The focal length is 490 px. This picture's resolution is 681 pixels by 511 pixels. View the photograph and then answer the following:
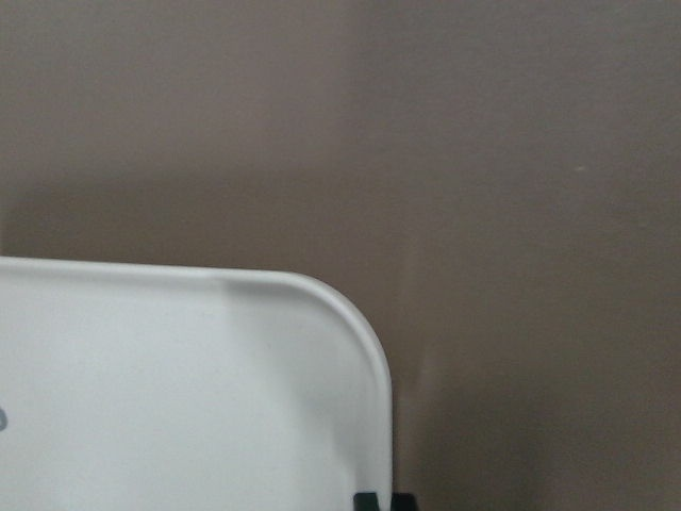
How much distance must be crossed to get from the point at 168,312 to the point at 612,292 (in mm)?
159

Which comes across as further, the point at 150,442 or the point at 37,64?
the point at 37,64

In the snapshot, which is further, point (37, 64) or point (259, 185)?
point (37, 64)

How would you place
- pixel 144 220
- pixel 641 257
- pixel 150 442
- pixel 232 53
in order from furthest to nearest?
pixel 144 220 → pixel 232 53 → pixel 150 442 → pixel 641 257

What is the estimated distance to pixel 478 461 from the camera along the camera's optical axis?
0.640 feet

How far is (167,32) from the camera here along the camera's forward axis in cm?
22.0

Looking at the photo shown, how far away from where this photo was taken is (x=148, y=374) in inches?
7.37

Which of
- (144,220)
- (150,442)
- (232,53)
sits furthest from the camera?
(144,220)

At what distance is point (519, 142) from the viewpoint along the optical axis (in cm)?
17.4

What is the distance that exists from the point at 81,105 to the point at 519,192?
0.211 m

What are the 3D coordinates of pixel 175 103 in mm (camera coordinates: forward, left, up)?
(224, 76, 68)

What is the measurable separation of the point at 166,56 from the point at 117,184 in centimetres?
6.6

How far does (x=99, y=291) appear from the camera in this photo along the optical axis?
0.199 meters

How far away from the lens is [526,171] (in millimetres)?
174

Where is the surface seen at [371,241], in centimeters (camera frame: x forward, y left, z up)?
(19.9, -1.2, 0.5)

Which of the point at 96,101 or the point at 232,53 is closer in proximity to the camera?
the point at 232,53

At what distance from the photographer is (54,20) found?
242mm

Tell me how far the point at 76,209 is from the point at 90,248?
0.071ft

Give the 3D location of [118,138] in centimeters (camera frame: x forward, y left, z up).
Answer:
(23.8, 10.8, 5.6)

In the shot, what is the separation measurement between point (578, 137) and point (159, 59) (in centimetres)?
18.0

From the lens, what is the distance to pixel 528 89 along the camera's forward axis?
171 millimetres

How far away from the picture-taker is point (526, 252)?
0.585ft

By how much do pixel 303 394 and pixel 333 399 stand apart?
0.011 metres
